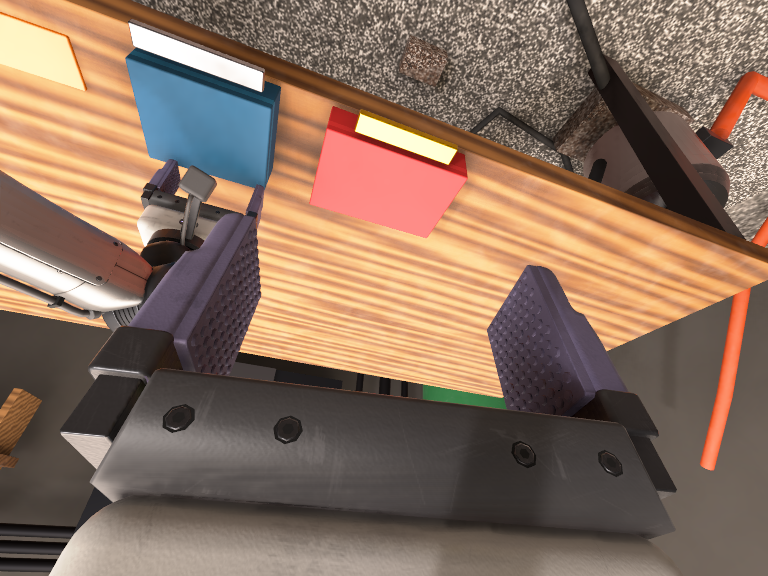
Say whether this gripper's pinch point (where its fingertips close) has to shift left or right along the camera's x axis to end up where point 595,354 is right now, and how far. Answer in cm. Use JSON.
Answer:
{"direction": "right", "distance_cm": 5.8}

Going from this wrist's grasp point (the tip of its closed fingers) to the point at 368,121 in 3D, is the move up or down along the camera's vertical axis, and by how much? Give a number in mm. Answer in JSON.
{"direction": "up", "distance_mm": 180}

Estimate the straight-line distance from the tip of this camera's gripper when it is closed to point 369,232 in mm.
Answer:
469

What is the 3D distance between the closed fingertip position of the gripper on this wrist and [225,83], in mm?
360

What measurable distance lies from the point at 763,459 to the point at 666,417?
454 millimetres

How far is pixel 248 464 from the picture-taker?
2.13 inches

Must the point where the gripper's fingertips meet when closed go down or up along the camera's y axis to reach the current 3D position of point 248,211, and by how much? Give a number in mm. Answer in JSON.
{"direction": "up", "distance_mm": 91}

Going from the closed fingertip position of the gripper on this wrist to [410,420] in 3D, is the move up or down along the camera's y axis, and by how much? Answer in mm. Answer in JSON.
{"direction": "down", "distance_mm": 28}

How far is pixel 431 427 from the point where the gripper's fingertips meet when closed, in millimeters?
73

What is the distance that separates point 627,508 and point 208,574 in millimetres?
67

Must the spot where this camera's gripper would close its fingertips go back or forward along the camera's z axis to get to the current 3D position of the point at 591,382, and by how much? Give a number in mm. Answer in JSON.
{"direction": "back", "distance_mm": 42}

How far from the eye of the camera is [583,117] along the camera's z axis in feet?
3.888

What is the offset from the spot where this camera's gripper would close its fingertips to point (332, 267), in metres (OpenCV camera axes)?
(-0.102, -0.037, 0.546)

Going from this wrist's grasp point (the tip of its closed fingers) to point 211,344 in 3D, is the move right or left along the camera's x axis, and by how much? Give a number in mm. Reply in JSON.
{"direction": "left", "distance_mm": 47}

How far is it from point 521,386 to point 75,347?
11.142 ft

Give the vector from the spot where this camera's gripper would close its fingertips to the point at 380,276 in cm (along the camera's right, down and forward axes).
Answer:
(-0.8, -2.0, 56.2)

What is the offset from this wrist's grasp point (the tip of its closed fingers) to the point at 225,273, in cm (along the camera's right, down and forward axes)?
(-4.4, -0.1, -3.9)

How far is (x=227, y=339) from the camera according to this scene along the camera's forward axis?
0.104 meters

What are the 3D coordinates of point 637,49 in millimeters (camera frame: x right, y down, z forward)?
(786, -740, 1070)

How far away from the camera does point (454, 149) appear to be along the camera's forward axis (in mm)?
401
